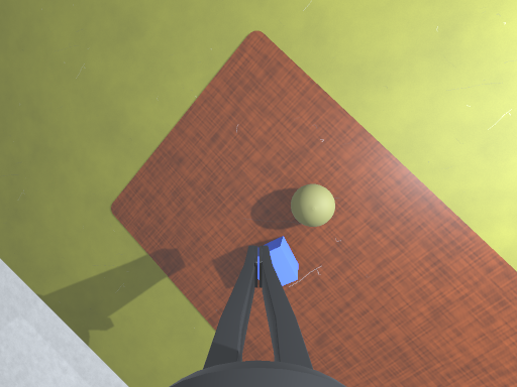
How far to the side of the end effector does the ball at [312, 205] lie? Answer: 4.5 cm to the right
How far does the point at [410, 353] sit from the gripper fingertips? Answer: 19.4 cm
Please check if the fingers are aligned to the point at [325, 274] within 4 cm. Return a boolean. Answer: false
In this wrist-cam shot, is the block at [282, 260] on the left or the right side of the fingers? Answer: right
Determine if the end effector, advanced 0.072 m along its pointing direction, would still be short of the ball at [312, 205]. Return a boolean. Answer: false
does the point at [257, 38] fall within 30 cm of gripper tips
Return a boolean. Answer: true
